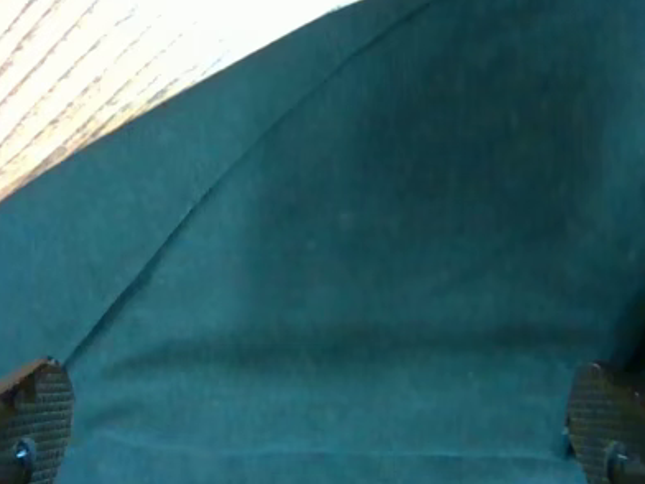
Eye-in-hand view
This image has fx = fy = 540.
Is the dark fabric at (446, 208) less than 20 centimetres from where the fingers end? Reply YES or NO. YES
